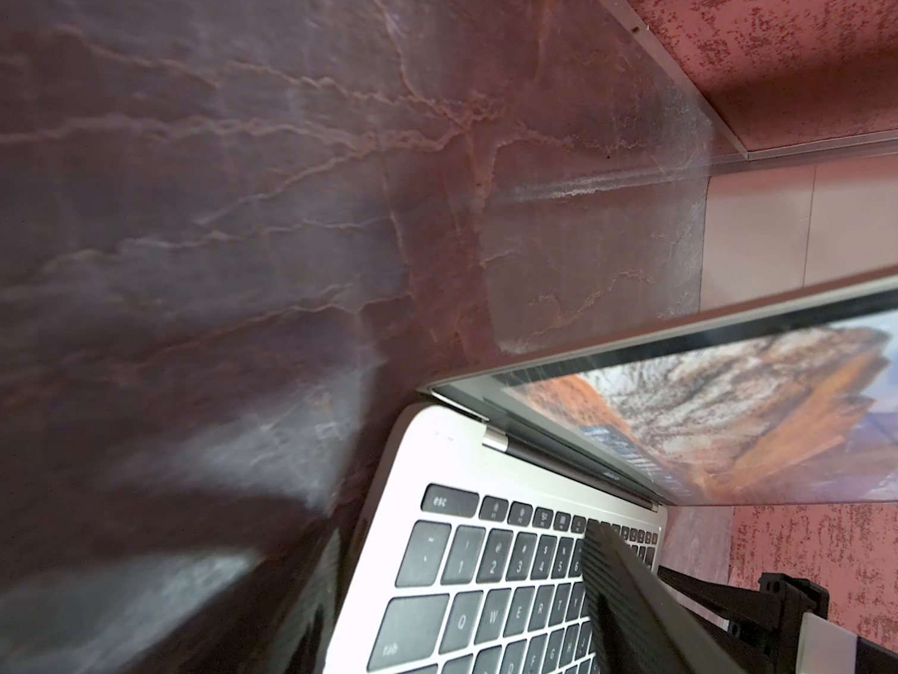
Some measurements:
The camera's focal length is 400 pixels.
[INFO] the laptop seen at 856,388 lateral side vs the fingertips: right
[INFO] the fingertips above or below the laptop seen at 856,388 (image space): below
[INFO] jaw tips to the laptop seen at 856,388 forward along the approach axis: 1.4 cm
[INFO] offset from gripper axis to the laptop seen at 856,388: right: 9.3 cm, up: 3.2 cm
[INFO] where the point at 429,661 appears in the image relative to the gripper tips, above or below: below
